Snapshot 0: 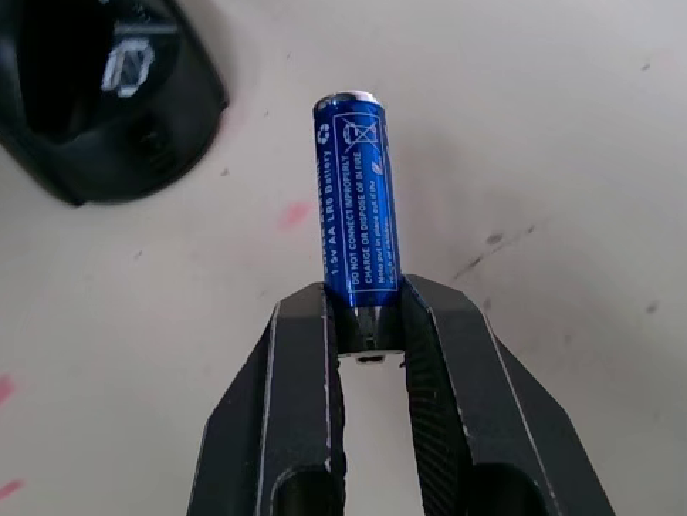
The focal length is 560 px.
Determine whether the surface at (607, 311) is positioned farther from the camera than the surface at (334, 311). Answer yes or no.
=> Yes
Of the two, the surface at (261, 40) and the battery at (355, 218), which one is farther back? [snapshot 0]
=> The surface at (261, 40)
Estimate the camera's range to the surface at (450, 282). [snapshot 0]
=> About 5.2 inches
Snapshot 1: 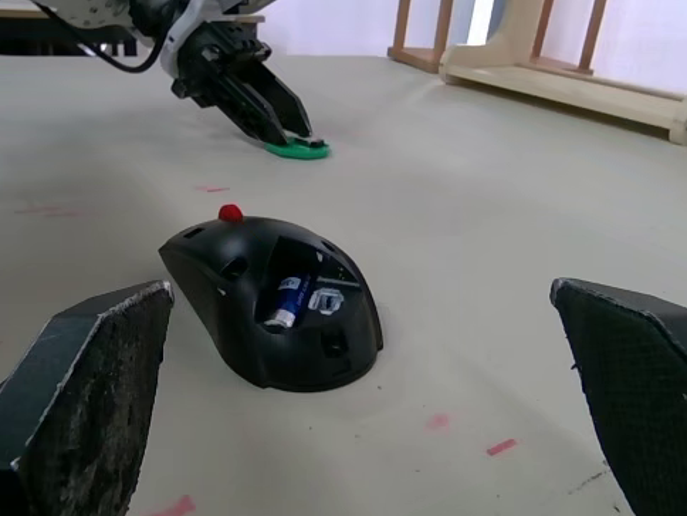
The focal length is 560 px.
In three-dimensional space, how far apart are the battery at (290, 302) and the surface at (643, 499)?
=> About 5.1 inches
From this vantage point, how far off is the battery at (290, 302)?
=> About 7.5 inches
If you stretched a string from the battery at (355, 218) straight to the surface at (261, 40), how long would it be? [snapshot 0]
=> About 3.5 inches
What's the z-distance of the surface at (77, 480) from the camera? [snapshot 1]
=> About 2.4 inches
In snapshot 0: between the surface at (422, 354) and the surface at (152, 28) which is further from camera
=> The surface at (152, 28)
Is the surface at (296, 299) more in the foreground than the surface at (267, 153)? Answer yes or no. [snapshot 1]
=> Yes
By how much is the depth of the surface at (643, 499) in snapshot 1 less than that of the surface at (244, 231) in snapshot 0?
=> 2.4 inches
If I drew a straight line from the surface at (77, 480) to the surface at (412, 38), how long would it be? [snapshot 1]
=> About 36.7 inches
